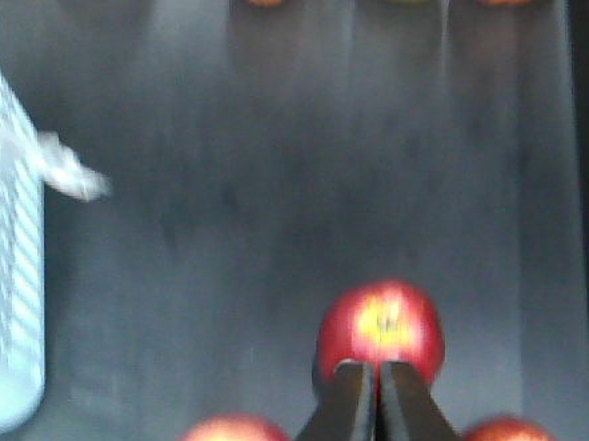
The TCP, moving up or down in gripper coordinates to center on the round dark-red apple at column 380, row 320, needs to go 0.10 metres down.
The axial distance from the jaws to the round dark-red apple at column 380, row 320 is 0.22 metres.
